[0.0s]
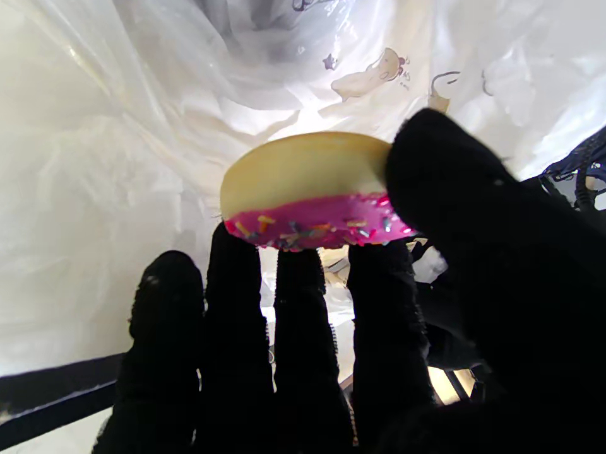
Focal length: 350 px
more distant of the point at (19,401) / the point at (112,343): The point at (112,343)
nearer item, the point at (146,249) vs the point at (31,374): The point at (31,374)
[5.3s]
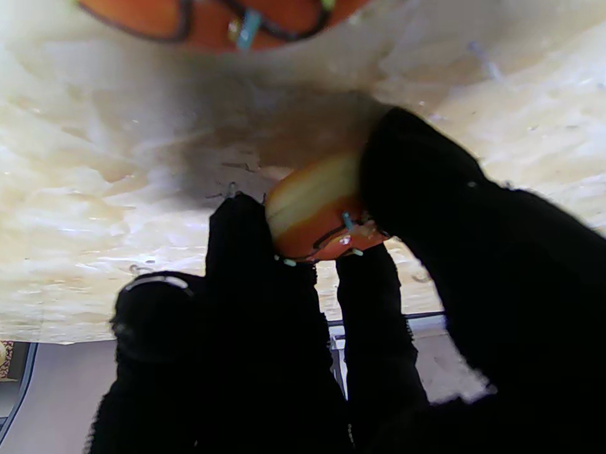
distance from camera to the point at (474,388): 44 centimetres
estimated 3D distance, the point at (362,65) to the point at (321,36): 1 centimetre
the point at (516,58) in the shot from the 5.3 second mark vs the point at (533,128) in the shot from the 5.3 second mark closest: The point at (516,58) in the shot from the 5.3 second mark
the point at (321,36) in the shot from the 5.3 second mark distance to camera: 6 centimetres
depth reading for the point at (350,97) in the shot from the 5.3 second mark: 8 centimetres
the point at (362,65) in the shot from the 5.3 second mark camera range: 7 centimetres
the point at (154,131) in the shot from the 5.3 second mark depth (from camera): 9 centimetres
